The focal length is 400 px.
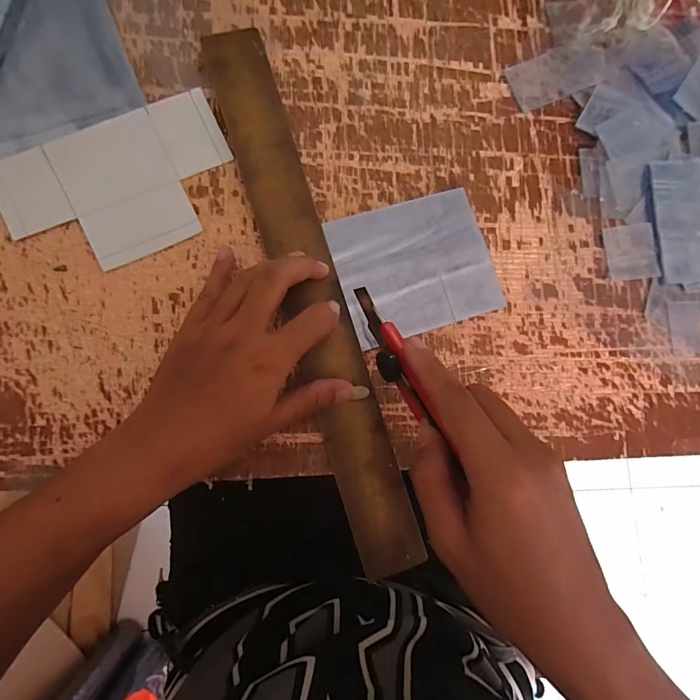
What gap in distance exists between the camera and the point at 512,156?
349 millimetres

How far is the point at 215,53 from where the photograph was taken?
1.038 feet

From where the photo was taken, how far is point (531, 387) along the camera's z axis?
1.067 feet

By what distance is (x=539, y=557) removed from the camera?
7.46 inches

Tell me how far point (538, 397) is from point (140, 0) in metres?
0.456

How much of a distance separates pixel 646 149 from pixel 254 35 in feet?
1.141

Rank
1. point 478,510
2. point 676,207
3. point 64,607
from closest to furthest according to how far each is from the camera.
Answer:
point 478,510 → point 676,207 → point 64,607

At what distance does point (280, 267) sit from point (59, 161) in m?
0.195

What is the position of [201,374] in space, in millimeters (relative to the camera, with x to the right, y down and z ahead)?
(-90, 15, 243)

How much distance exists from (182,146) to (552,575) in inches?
14.56

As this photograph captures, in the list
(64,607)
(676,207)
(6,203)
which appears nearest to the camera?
(6,203)

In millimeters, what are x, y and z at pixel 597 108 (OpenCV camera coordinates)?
(220, -215, 357)

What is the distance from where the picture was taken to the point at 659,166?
1.156 feet

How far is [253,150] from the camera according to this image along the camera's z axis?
0.309 m

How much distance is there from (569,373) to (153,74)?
0.412 metres

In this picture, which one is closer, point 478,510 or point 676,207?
point 478,510

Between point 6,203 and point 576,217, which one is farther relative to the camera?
point 576,217

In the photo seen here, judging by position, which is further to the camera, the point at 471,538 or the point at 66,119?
the point at 66,119

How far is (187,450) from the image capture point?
0.228 meters

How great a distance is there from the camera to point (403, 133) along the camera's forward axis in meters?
0.339

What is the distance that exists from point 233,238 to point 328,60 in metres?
0.177

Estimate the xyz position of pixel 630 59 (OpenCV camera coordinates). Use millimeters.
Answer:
(257, -266, 368)

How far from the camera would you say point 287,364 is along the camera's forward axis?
25.5 centimetres
